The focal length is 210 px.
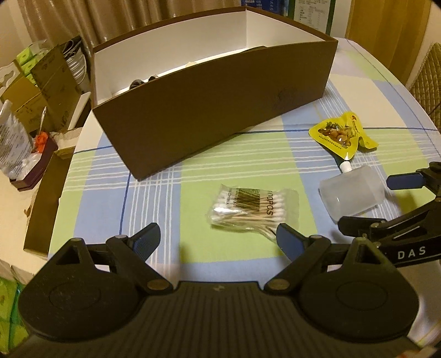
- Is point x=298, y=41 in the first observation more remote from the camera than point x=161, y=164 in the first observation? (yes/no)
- Yes
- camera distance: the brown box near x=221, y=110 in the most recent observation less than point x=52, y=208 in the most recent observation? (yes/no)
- Yes
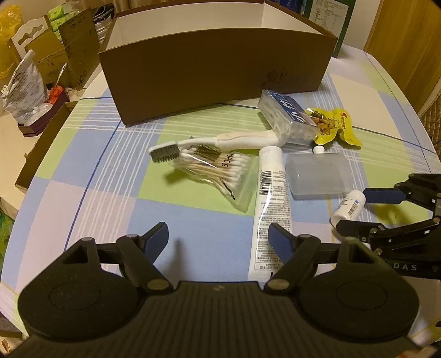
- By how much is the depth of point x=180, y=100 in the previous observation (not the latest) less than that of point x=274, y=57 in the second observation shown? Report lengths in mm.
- 52 mm
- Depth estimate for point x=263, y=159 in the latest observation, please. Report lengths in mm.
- 211 mm
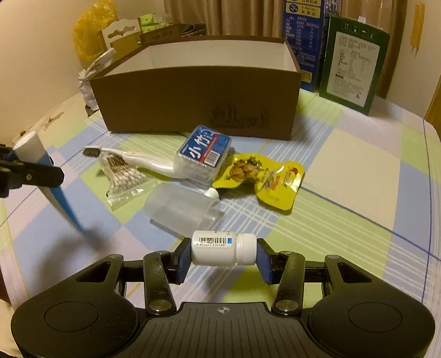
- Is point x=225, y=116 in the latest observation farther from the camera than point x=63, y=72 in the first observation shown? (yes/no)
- No
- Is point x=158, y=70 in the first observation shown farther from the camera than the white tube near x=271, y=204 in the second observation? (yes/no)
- Yes
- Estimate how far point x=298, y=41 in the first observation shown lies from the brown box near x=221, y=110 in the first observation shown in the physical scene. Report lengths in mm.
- 221 mm
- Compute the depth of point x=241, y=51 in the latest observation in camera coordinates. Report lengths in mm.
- 431 mm
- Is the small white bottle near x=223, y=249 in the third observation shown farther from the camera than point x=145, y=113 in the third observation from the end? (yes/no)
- No
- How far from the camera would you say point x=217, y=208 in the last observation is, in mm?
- 229 mm
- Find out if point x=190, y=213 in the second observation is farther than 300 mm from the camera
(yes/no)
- No
